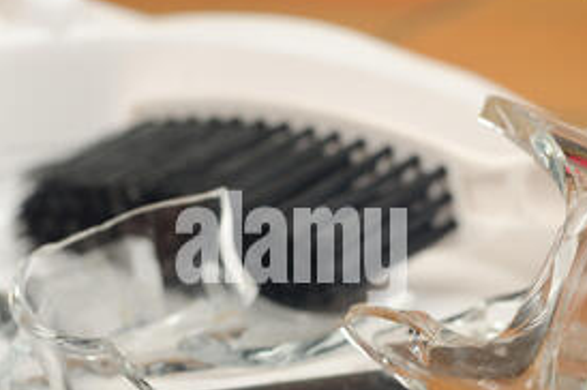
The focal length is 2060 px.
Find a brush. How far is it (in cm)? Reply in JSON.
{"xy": [262, 183], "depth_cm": 61.8}
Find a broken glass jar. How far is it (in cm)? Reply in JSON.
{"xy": [577, 307], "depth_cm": 44.2}
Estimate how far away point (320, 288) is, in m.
0.561
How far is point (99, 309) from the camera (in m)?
0.537
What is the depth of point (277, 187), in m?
0.610
